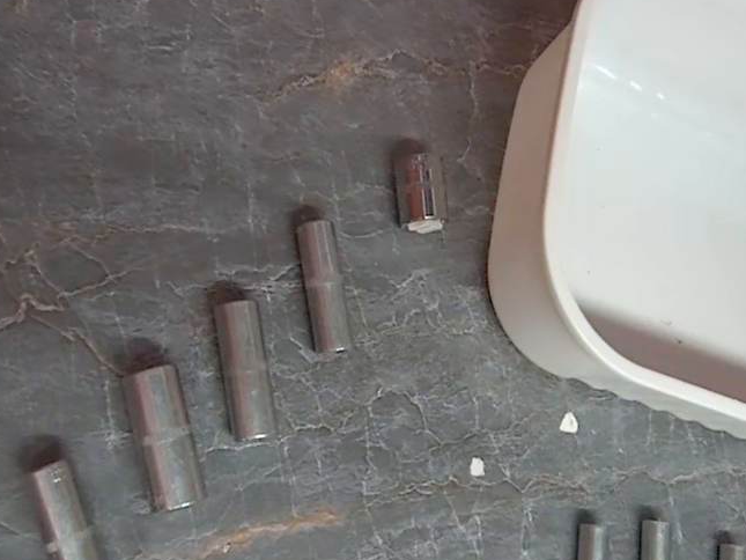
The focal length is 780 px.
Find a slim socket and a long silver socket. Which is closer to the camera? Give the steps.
Slim socket: pixel (317, 236), depth ≈ 29.9 cm
Long silver socket: pixel (155, 385), depth ≈ 26.8 cm
Compare the depths: 26.8 < 29.9
Answer: long silver socket
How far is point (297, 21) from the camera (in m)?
0.321
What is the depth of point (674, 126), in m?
0.373
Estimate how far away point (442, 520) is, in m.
0.312
